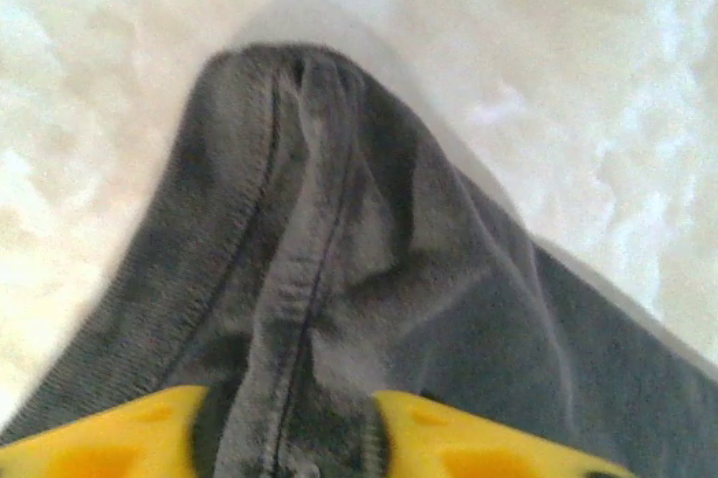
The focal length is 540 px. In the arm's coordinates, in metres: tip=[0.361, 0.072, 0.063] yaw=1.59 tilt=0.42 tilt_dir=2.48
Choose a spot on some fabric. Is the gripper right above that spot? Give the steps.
Fabric: at (314, 263)
Going straight down, the gripper lands at: (257, 358)
Offset right in the image ≈ 0.012 m
Offset up in the image ≈ 0.022 m
Image right, in the arm's axes = (cos(yaw), sin(yaw)) = (cos(1.59), sin(1.59)) = (-0.019, 1.000)
Image up, in the arm's axes = (-sin(yaw), cos(yaw)) = (-1.000, -0.019)
Move = offset right * image right + offset up * image up = 0.012 * (-0.019, 1.000) + 0.022 * (-1.000, -0.019) = (-0.022, 0.012) m
Goal = tip + move = (0.361, 0.072) + (-0.022, 0.012) = (0.339, 0.084) m
Length of the move = sqrt((-0.022)^2 + 0.012^2) = 0.025 m
Lined up (within 0.02 m)? 0.025 >= 0.02, so no
